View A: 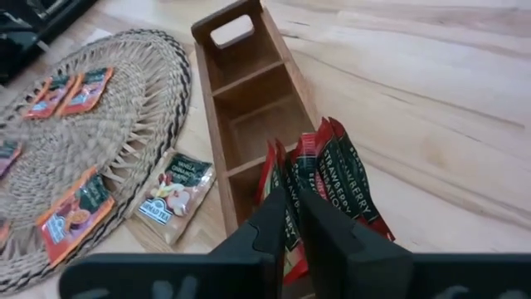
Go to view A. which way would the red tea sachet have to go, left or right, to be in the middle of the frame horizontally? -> right
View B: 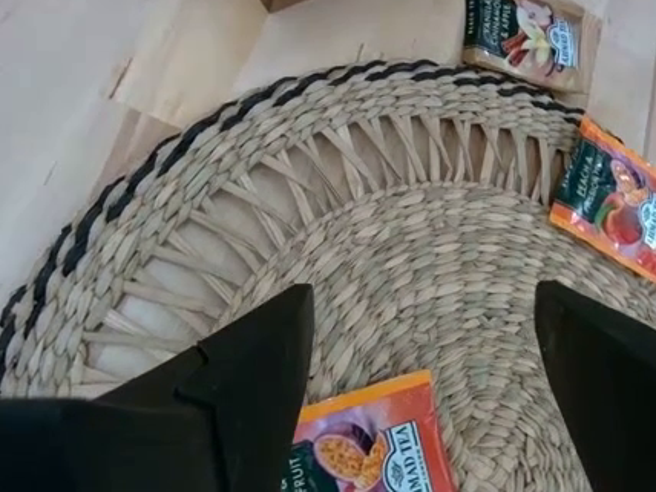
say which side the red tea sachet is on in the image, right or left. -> right
